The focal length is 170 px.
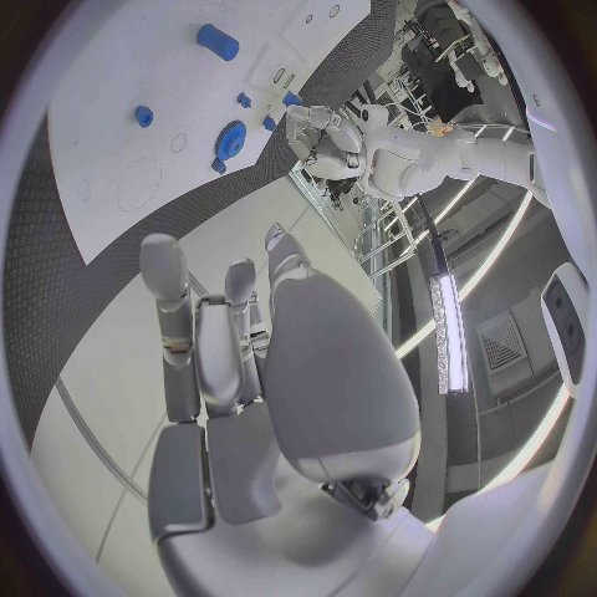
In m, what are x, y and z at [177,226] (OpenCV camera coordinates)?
(-0.253, -0.126, 0.305)

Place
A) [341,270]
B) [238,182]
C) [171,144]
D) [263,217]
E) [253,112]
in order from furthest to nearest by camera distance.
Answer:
1. [341,270]
2. [263,217]
3. [238,182]
4. [253,112]
5. [171,144]

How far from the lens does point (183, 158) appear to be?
0.583ft

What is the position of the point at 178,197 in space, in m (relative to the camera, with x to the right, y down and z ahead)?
(-0.202, -0.145, 0.237)

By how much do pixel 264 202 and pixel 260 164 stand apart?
64.9cm

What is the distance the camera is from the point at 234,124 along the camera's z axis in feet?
0.66

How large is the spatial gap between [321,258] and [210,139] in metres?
1.08

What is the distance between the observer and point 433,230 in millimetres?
564

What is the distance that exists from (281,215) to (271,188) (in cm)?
17.1

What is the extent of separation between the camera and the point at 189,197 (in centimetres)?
26.9

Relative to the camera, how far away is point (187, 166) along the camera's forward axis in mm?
197

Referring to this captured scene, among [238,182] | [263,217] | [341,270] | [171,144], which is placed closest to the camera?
[171,144]

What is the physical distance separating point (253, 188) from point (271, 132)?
0.798ft

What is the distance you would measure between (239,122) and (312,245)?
3.330ft

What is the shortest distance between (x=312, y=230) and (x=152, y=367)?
1.36m

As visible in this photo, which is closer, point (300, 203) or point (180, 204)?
point (180, 204)

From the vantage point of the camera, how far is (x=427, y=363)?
6.121ft

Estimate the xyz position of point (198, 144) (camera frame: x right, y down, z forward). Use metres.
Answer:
(-0.137, -0.180, 0.182)

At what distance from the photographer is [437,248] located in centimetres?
55.6

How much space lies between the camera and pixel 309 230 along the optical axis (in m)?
1.18

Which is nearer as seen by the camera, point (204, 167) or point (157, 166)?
point (157, 166)

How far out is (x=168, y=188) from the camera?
19.5 cm

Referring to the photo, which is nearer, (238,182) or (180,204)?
(180,204)
